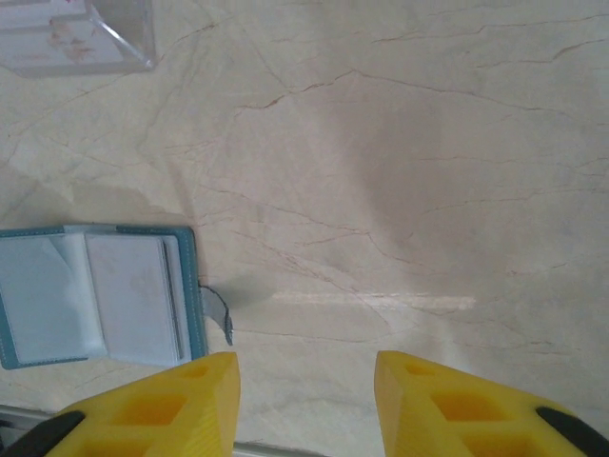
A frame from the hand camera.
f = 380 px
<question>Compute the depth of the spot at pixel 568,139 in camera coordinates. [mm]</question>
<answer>About 174 millimetres</answer>
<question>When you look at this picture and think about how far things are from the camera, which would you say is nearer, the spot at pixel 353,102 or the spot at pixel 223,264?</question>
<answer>The spot at pixel 353,102</answer>
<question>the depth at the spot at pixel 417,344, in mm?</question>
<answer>About 220 millimetres</answer>
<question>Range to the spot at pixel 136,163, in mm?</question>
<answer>About 239 millimetres</answer>
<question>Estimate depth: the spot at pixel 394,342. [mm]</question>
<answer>About 224 millimetres</answer>
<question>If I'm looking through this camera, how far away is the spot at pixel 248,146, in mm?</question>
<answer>About 216 millimetres</answer>
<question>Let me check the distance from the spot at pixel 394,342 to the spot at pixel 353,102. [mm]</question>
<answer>About 140 millimetres</answer>
